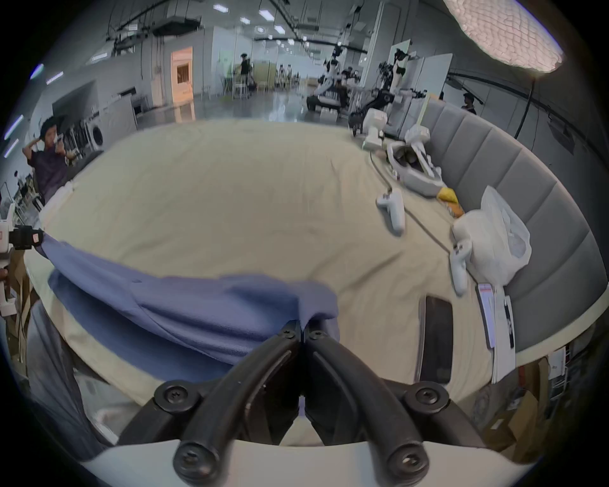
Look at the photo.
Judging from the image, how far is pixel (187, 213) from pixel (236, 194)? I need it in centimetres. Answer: 11.5
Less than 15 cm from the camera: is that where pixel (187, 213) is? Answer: No
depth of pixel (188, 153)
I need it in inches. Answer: 19.0
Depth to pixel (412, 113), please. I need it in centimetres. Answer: 207.5
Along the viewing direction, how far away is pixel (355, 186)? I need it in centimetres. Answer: 45.4
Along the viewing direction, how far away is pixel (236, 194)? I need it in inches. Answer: 14.6
